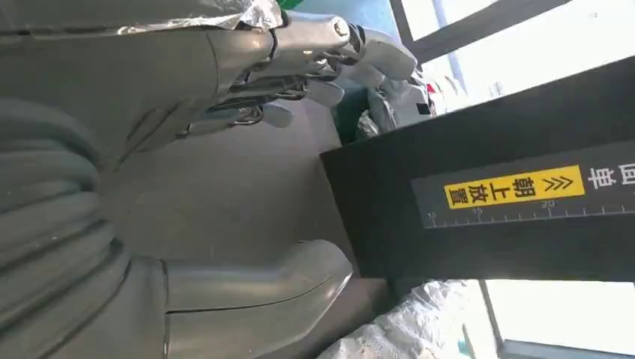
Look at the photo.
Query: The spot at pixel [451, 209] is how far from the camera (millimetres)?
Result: 286 mm or so.
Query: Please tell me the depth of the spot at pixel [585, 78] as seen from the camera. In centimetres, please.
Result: Around 20.7 cm.
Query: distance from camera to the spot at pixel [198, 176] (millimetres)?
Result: I'd estimate 240 mm.
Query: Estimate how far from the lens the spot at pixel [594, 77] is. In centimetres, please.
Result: Maybe 20.4 cm.
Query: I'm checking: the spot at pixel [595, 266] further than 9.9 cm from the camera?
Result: yes
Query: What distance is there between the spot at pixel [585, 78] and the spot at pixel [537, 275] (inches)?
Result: Somewhere around 5.9 in.
